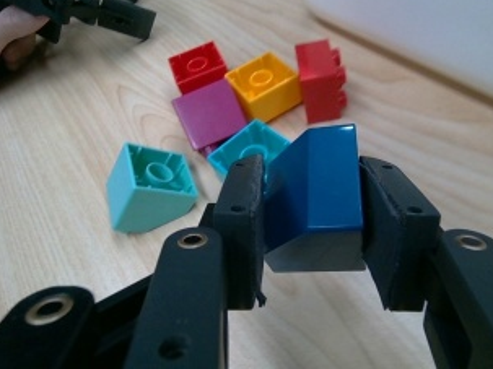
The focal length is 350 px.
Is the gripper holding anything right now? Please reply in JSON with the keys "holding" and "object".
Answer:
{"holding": true, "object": "dark blue block"}
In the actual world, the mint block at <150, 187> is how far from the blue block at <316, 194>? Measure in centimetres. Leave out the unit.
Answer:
9.4
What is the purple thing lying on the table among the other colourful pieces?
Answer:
It is a purple plastic toy building brick.
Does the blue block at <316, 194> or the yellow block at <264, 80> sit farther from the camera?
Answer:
yellow block
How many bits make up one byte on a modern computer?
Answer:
Eight bits
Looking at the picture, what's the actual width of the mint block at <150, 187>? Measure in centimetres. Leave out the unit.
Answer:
4.4
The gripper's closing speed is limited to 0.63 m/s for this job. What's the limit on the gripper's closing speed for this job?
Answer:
0.63 m/s
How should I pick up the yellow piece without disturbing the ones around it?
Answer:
Grip its sides gently and lift straight up.
